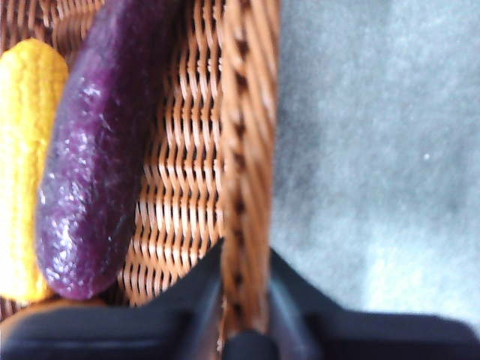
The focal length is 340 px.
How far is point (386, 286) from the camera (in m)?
0.148
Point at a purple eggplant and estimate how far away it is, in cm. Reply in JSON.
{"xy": [97, 149], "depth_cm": 14.3}
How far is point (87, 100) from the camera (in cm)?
14.1
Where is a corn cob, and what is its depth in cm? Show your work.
Position in the image: (22, 149)
Edges: (34, 39), (34, 302)
Span in pixels = 302 − 39 = 263 px
True span ≈ 13.2 cm
Depth = focal length × true span ÷ span in pixels = 340 × 13.2 ÷ 263 = 17.1 cm
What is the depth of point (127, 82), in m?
0.140
